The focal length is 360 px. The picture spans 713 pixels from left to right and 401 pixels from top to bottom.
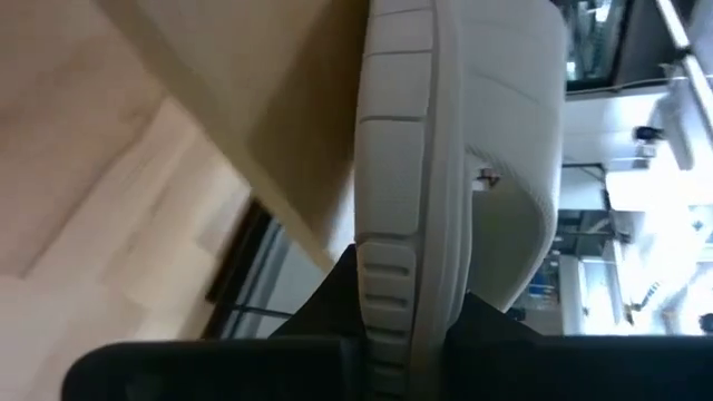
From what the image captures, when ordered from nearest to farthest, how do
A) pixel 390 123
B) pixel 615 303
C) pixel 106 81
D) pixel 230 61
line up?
pixel 390 123 → pixel 230 61 → pixel 106 81 → pixel 615 303

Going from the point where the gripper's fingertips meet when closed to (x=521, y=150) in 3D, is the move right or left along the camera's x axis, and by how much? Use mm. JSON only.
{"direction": "right", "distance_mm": 27}

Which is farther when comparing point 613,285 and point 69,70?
point 613,285

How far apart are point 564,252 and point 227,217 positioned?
5493mm

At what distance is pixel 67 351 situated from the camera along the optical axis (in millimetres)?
196

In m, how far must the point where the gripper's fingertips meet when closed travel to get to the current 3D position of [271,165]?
0.048

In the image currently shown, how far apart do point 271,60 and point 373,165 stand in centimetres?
6.5

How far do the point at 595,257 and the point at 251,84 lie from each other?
572.7cm

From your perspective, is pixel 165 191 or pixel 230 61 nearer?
pixel 230 61

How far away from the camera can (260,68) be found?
0.361 ft

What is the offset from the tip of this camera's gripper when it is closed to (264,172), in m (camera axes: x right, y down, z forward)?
(-0.039, -0.027, 0.008)

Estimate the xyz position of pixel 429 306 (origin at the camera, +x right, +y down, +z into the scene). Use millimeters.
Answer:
(14, 20, 66)

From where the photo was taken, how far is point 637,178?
4.540m

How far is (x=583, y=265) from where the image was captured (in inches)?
189.69

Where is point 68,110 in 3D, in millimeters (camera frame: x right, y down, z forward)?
(-157, -48, 197)

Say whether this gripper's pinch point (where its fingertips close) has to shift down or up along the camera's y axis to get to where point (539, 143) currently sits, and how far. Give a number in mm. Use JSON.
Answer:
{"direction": "up", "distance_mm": 31}

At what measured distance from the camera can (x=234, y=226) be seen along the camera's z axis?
0.314m

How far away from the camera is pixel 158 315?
247 mm

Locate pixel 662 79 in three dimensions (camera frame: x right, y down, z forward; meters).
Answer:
(3.688, -1.412, 4.295)

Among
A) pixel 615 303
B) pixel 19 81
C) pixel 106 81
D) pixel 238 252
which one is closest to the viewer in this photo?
pixel 19 81

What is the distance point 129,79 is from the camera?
23.0 centimetres

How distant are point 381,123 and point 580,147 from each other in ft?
18.943

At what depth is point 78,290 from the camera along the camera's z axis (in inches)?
7.91

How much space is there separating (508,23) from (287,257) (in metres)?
0.307

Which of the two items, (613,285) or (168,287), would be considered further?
(613,285)

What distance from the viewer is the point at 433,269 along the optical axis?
65mm

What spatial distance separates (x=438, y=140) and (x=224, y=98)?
6.1 centimetres
